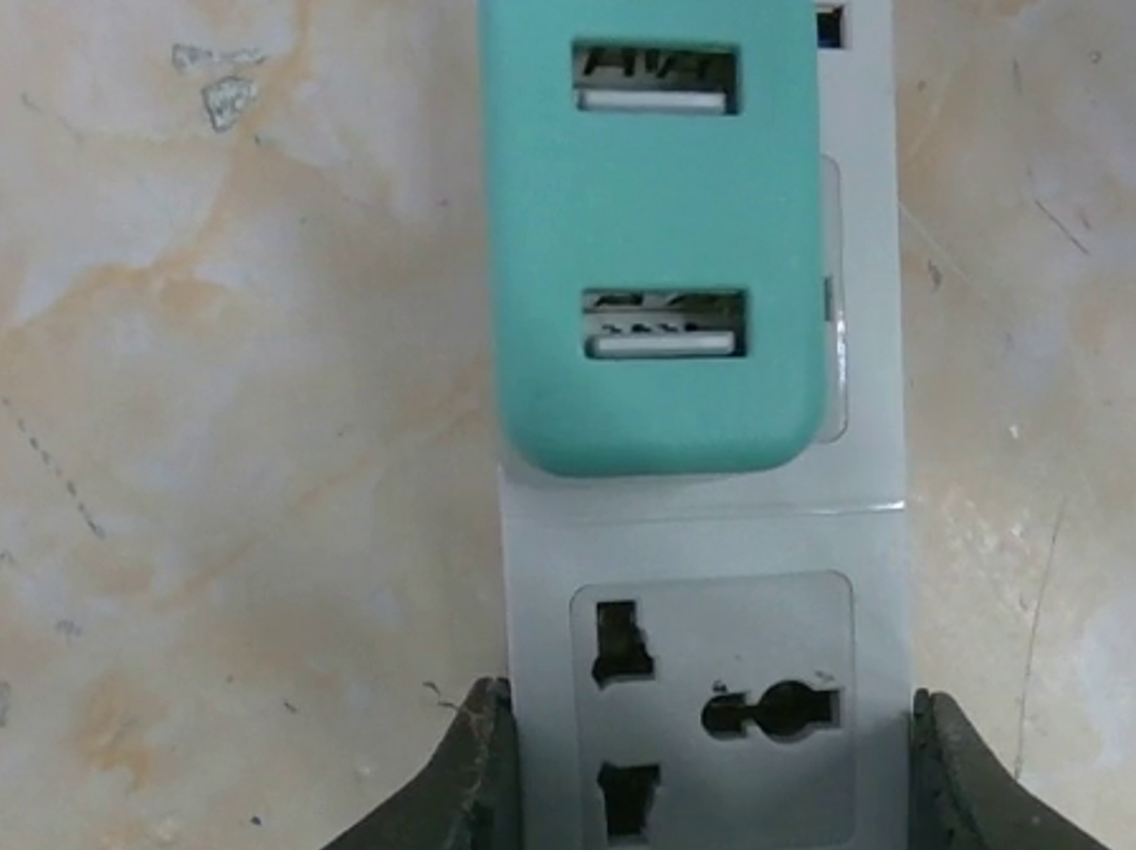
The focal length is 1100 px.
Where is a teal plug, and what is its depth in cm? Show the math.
Position in the image: (651, 59)
Endpoints: (490, 224), (819, 211)
Span in the image = √((819 − 490)² + (224 − 211)²) = 329 px
Physical span ≈ 2.4 cm
Depth = focal length × physical span ÷ span in the image = 1100 × 2.4 ÷ 329 = 8.0 cm
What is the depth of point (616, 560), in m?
0.125
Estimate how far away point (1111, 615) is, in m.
0.172
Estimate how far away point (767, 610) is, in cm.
12.8
